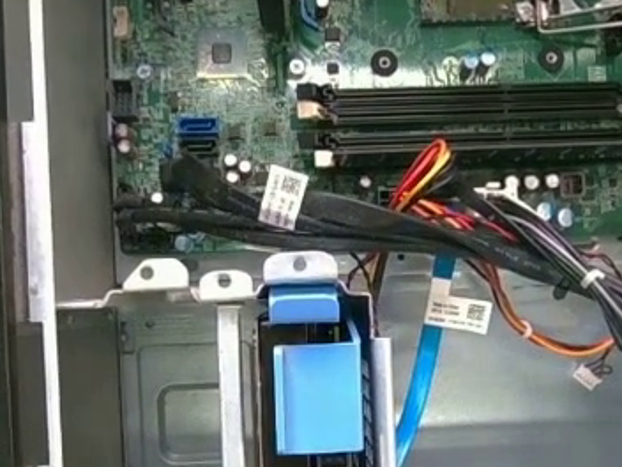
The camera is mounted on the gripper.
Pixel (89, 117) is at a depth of 267 mm.
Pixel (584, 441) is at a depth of 320 mm.
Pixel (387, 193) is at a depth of 290 mm.
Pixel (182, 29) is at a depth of 314 mm.
